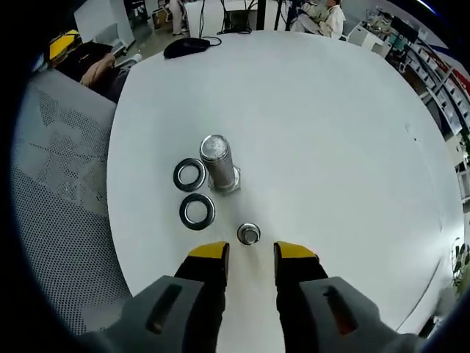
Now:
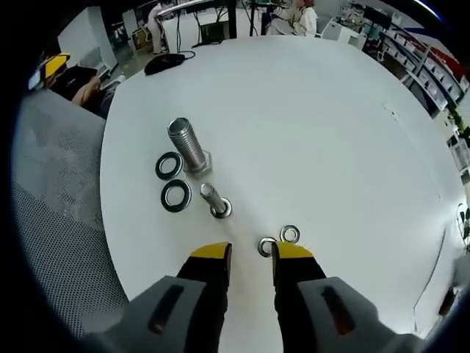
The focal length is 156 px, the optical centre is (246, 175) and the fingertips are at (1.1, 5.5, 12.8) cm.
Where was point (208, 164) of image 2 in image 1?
[237, 183]
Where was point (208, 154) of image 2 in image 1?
[237, 171]
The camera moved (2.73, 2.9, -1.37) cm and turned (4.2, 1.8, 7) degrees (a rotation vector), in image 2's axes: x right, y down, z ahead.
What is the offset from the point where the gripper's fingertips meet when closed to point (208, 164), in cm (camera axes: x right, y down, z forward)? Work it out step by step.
In image 1: (237, 183)
Lens distortion: small
Corrected for the turn = (237, 183) rotated by (-4.2, -1.8, -7) degrees = (234, 196)
Parallax in y = 196 - 164 = 32 px
Pixels from centre = 196 - 175 = 21 px
Depth = (focal length · move down - pixels from centre · move ahead) / parallax = (156 · 2.9 - 21 · (-1.37)) / 32 = (452.4 - (-28.77)) / 32 = 481.17 / 32 = 15.0 cm
Right of the camera ≈ -3.8 cm
Down from the camera ≈ -1.1 cm
Offset = (right, down, depth) - fingertips = (-3.8, -1.1, 15.0) - (1.1, 5.5, 12.8) = (-4.9, -6.6, 2.2) cm
Would closing now pinch that exact spot? no
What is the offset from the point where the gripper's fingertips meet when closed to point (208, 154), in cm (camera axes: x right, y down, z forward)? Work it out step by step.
In image 1: (237, 171)
Lens distortion: small
Corrected for the turn = (237, 171) rotated by (-4.2, -1.8, -7) degrees = (232, 184)
Parallax in y = 184 - 154 = 30 px
Pixels from centre = 184 - 175 = 9 px
Depth = (focal length · move down - pixels from centre · move ahead) / parallax = (156 · 2.9 - 9 · (-1.37)) / 30 = (452.4 - (-12.33)) / 30 = 464.73 / 30 = 15.5 cm
Right of the camera ≈ -4.0 cm
Down from the camera ≈ -2.1 cm
Offset = (right, down, depth) - fingertips = (-4.0, -2.1, 15.5) - (1.1, 5.5, 12.8) = (-5.1, -7.6, 2.7) cm
Would closing now pinch that exact spot? no
